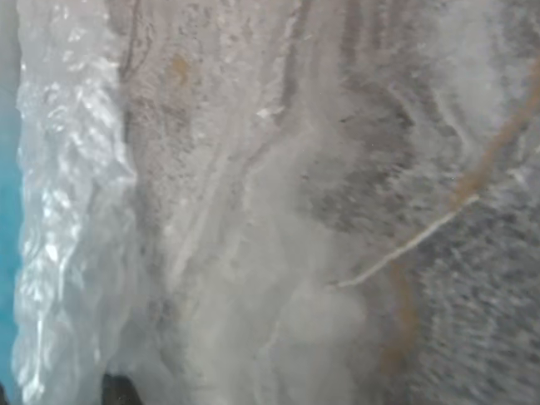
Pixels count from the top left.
Operator: Checking: how far is the point at x=271, y=279 from my camera right now?
A) 12.4 inches
B) 18.7 inches
C) 5.4 inches
D) 8.2 inches
Robot: C)
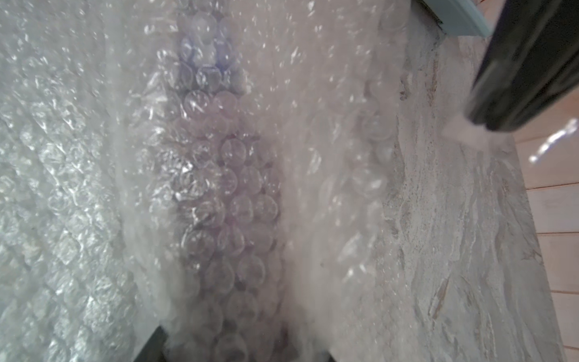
Operator: Checking: how far is the point at x=119, y=216 from my camera right now?
A) 3.1 inches
B) 2.1 inches
C) 6.7 inches
D) 4.5 inches
Robot: D)
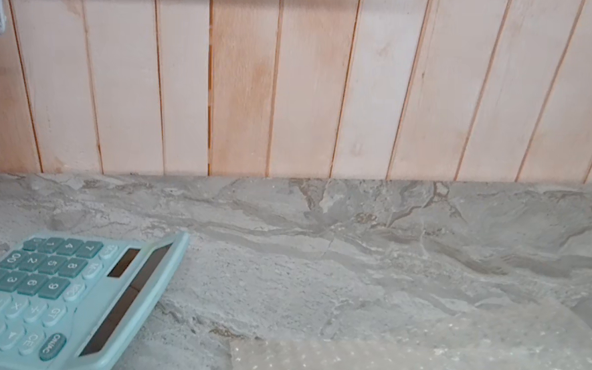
Operator: Checking: how far is the point at x=139, y=87 from my camera right now?
A) 25.1 inches
B) 16.1 inches
Robot: B)
